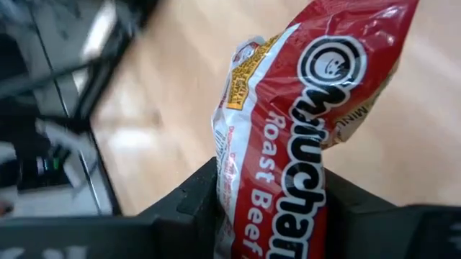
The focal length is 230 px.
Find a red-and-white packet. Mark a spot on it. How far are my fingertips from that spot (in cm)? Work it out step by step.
Where the fingertips would meet: at (253, 170), depth ≈ 10.9 cm
Red-and-white packet: at (310, 76), depth ≈ 6.6 cm
Forward = object depth − fingertip depth = 6.6 − 10.9 = -4.3 cm
Right of the fingertips ≈ 1.2 cm
Down from the fingertips ≈ -3.4 cm
Straight-line distance = √(forward² + right² + down²) = √((-4.3)² + 1.2² + (-3.4)²) = 5.6 cm
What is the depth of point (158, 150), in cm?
45.7
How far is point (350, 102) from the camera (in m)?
0.065
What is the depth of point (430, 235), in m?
0.037
